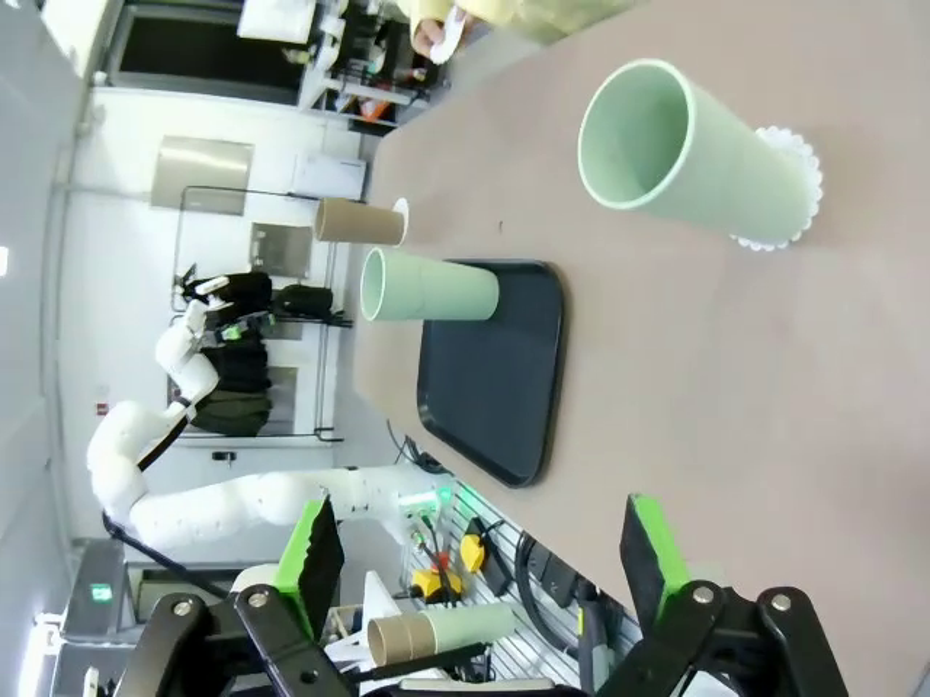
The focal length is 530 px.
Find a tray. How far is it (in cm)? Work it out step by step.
Pixel: (496, 378)
Opposite edges: (478, 467), (504, 260)
Apparent size = √((504 - 478)² + (467 - 260)²) = 209 px
Real size ≈ 26.6 cm
Distance from the camera = focal length × real size / apparent size = 530 × 26.6 / 209 = 67.5 cm
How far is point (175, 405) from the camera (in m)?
1.087
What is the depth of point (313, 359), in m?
4.380
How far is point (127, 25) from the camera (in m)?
3.104
